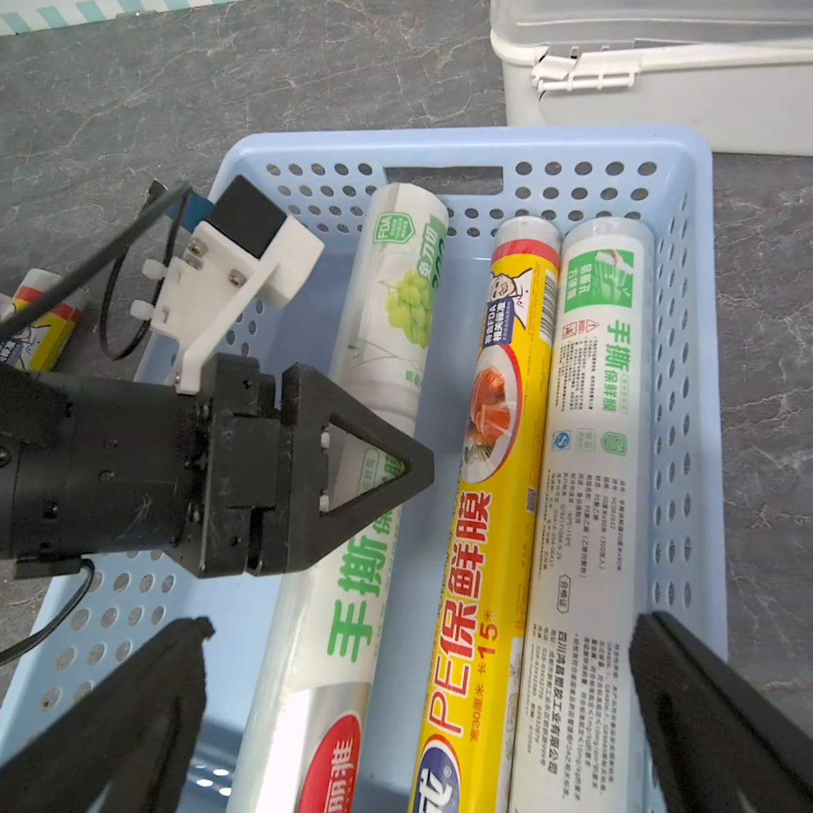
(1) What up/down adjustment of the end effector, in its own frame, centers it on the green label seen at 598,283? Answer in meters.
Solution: Up: 0.031 m.
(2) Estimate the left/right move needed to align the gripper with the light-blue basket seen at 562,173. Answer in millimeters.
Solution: Right: 75 mm.
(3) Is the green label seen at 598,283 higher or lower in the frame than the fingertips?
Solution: Higher.
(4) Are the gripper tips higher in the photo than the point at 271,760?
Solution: Yes.
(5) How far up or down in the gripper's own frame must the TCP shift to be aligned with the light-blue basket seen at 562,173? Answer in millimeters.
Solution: Up: 78 mm.
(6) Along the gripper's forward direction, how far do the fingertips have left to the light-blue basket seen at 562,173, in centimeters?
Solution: 19.9 cm.
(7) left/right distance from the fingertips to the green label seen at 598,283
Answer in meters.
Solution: Right: 0.092 m.
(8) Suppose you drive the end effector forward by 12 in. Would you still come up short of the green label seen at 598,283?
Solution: No.
